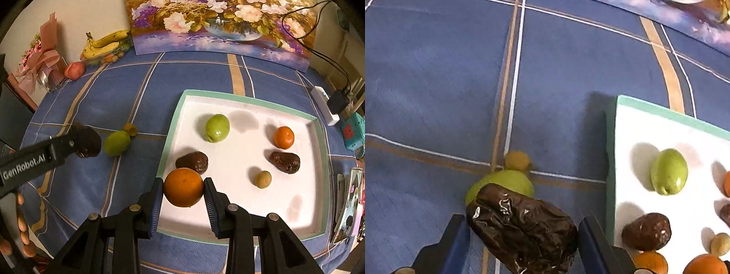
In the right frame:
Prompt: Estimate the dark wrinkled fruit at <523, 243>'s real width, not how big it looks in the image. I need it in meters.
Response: 0.034

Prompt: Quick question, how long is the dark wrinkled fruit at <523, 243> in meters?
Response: 0.052

